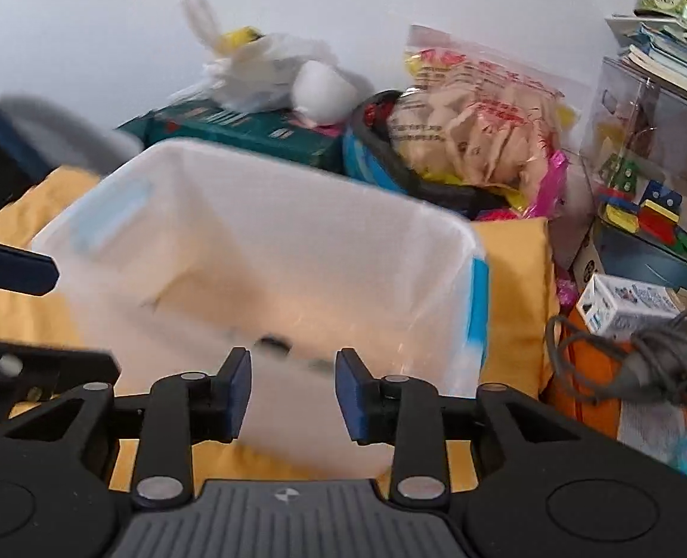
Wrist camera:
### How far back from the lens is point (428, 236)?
Around 32.4cm.

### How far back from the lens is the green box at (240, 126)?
Around 54.9cm.

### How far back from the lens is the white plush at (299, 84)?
Around 56.3cm.

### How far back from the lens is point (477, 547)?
Around 4.6cm.

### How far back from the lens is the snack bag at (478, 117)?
Around 46.7cm.

